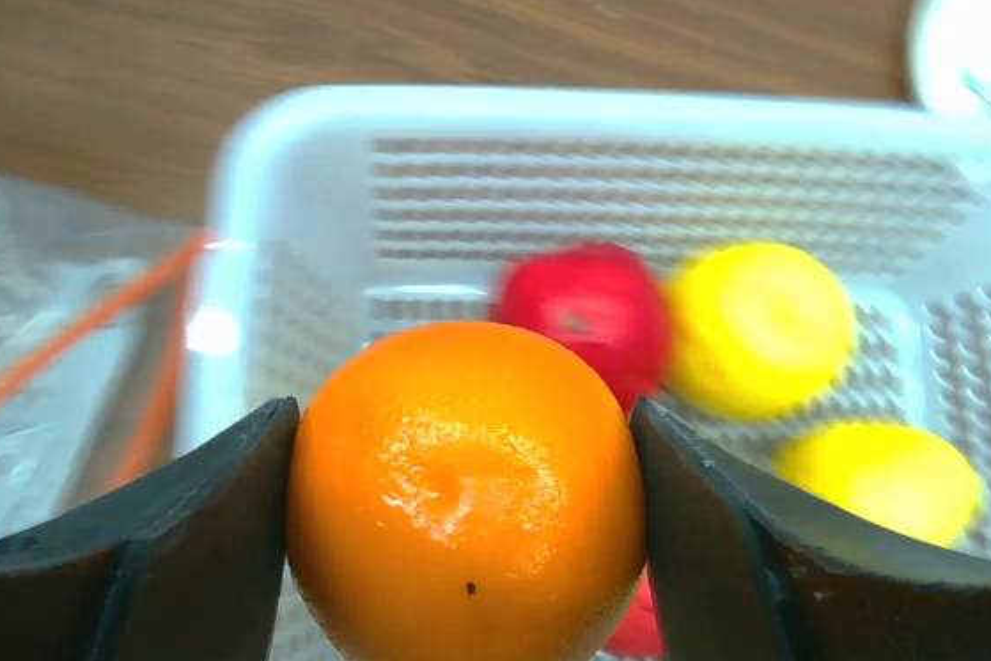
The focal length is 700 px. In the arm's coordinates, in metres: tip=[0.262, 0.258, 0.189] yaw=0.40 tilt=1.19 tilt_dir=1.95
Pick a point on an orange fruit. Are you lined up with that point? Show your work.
Orange fruit: pixel (465, 527)
Going straight down, the gripper lands at: (466, 417)
Offset right in the picture ≈ -0.003 m
Offset up in the picture ≈ -0.024 m
Picture right, in the arm's axes = (cos(yaw), sin(yaw)) = (cos(0.40), sin(0.40)) = (0.921, 0.389)
Picture up, in the arm's axes = (-sin(yaw), cos(yaw)) = (-0.389, 0.921)
Move = offset right × picture right + offset up × picture up = -0.003 × (0.921, 0.389) + (-0.024) × (-0.389, 0.921) = (0.007, -0.023) m
Goal = tip + move = (0.262, 0.258) + (0.007, -0.023) = (0.269, 0.235) m
Distance to move = √(0.007² + (-0.023)²) = 0.024 m
Lined up (within 0.02 m)? 0.024 ≥ 0.02, so no
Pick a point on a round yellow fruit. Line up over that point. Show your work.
Round yellow fruit: pixel (764, 321)
Going straight down, the gripper lands at: (466, 417)
Offset right in the picture ≈ 0.119 m
Offset up in the picture ≈ 0.058 m
Picture right, in the arm's axes = (cos(yaw), sin(yaw)) = (cos(0.40), sin(0.40)) = (0.921, 0.389)
Picture up, in the arm's axes = (-sin(yaw), cos(yaw)) = (-0.389, 0.921)
Move = offset right × picture right + offset up × picture up = 0.119 × (0.921, 0.389) + 0.058 × (-0.389, 0.921) = (0.087, 0.100) m
Goal = tip + move = (0.262, 0.258) + (0.087, 0.100) = (0.349, 0.358) m
Distance to move = √(0.087² + 0.100²) = 0.133 m
Lined up to begin with (within 0.02 m)? 0.133 ≥ 0.02, so no
